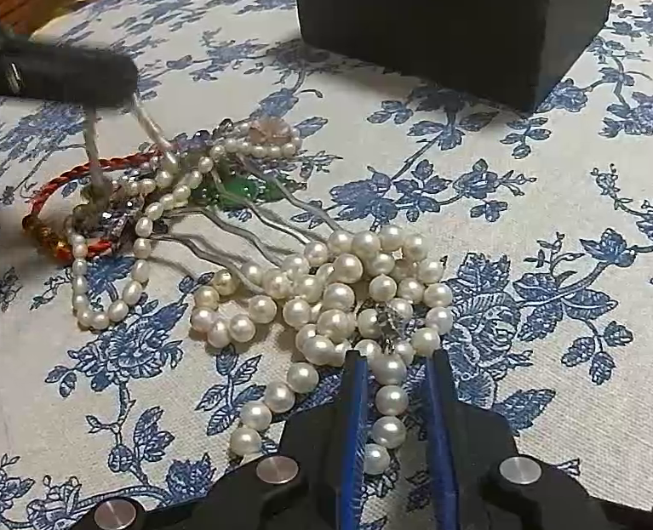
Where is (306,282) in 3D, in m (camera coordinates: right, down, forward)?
(-0.006, 0.005, 0.147)

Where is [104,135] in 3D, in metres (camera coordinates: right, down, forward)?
(-0.105, -0.058, 0.225)

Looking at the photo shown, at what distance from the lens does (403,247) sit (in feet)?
0.479

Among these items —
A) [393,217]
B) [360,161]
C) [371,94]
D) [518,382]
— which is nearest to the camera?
[518,382]

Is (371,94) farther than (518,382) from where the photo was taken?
Yes

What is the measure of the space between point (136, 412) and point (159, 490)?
0.024 meters

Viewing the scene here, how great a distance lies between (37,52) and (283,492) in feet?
0.441

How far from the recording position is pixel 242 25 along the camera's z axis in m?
0.285

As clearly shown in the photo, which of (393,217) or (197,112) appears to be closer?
(393,217)

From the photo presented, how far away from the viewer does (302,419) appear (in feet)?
0.326

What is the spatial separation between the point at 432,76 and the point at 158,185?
125 millimetres

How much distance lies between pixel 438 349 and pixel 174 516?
2.78 inches

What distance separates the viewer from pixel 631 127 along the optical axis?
0.612 ft

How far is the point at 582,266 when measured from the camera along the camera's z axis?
0.476ft

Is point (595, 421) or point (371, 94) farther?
point (371, 94)

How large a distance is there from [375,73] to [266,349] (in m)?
0.146

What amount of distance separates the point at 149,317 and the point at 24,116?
18.4cm

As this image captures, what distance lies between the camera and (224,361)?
0.464 ft

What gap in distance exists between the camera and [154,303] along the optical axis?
0.157 metres

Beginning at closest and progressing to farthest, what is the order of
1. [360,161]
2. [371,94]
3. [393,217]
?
[393,217] < [360,161] < [371,94]

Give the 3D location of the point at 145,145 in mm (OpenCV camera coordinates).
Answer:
(-80, -51, 215)

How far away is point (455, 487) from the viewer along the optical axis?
77mm

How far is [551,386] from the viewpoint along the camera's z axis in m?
0.123
